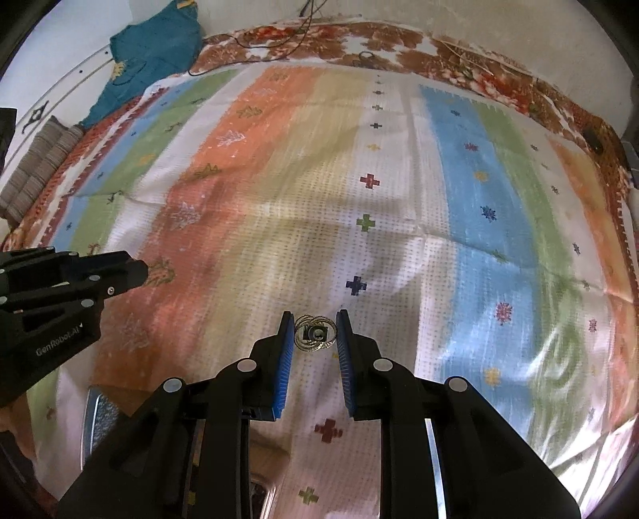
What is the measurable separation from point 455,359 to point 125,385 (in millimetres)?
290

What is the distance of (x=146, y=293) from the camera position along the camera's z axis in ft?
0.645

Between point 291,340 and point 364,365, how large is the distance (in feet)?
0.132

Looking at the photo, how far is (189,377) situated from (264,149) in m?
0.259

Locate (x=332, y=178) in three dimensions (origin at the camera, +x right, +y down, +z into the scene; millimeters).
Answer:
(14, -85, 243)

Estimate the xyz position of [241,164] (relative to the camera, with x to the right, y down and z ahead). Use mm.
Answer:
(-92, -115, 265)

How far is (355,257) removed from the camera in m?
0.203

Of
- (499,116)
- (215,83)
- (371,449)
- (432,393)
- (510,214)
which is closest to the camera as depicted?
(432,393)

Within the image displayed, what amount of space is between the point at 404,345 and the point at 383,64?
579mm

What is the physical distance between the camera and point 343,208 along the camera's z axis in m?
0.224

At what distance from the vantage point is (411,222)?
0.702 feet

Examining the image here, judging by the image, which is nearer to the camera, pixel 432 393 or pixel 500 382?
pixel 432 393

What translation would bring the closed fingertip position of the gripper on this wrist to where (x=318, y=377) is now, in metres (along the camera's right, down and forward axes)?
(-0.002, 0.048, 0.035)

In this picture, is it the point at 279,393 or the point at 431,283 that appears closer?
the point at 279,393

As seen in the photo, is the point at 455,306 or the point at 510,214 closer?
the point at 455,306

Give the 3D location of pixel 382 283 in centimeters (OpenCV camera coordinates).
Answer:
(5.1, 1.8, 19.3)

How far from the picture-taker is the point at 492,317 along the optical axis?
6.81 inches

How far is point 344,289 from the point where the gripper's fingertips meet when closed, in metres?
0.068

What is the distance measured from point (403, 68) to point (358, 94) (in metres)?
0.231

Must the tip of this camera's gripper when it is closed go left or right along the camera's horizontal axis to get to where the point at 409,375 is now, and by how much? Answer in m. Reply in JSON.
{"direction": "right", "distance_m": 0.029}

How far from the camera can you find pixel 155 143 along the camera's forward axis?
1.000 ft

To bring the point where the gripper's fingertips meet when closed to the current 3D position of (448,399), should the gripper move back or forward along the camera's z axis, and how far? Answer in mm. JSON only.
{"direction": "back", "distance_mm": 70}

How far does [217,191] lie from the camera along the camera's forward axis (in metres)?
0.247

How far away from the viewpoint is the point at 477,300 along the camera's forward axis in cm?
17.9

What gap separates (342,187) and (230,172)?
132 millimetres

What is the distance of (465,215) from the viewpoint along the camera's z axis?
221 mm

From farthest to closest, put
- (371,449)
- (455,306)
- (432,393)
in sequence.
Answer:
(455,306)
(371,449)
(432,393)
